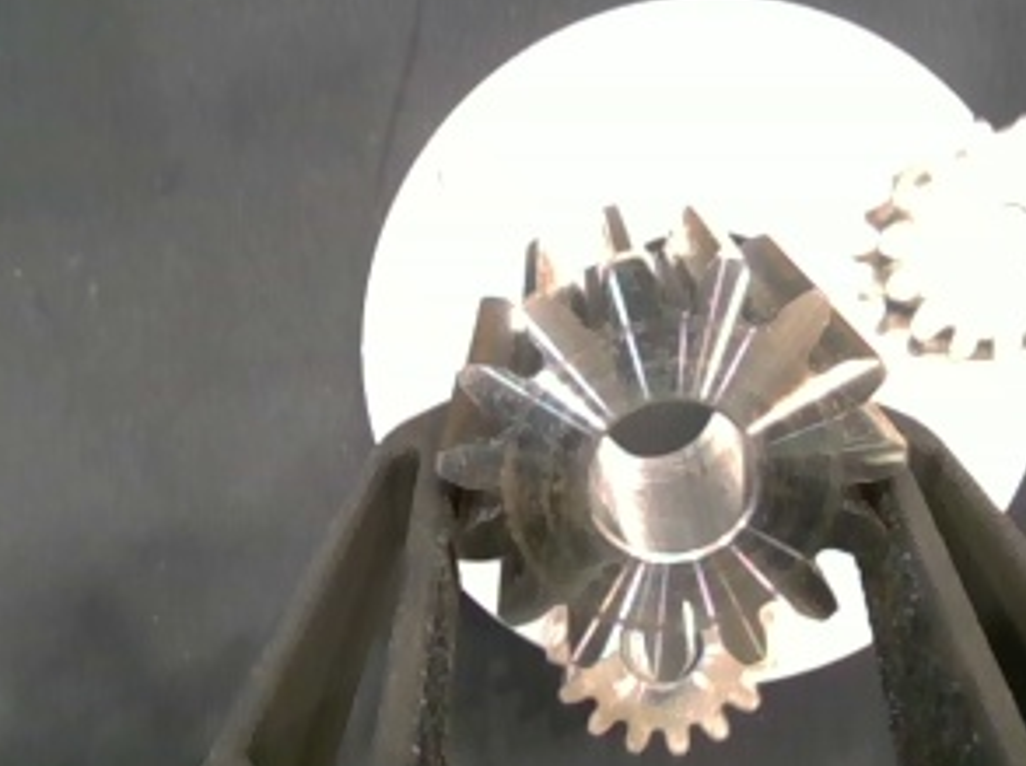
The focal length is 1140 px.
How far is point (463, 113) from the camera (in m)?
0.22
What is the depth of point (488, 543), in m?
0.11
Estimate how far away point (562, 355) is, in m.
0.10
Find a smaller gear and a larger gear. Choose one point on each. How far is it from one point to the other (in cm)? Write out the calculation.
Smaller gear: pixel (999, 225), depth ≈ 19.4 cm
Larger gear: pixel (642, 536), depth ≈ 10.7 cm
Offset in the image plane ≈ 8.5 cm
Depth offset = 19.4 − 10.7 = 8.7 cm
Distance = √(offset in the image plane² + depth offset²) = √(8.5² + 8.7²) = 12.2 cm
